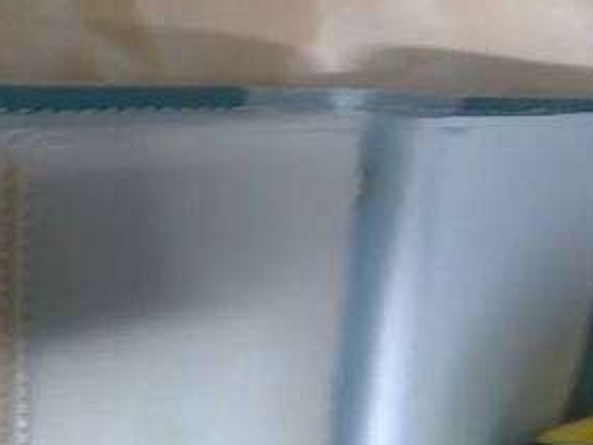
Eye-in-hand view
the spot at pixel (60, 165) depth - 0.10 metres
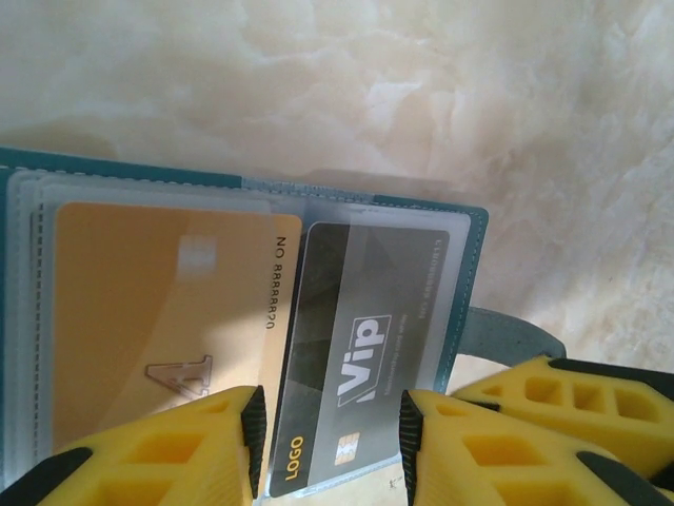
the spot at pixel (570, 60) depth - 0.17 metres
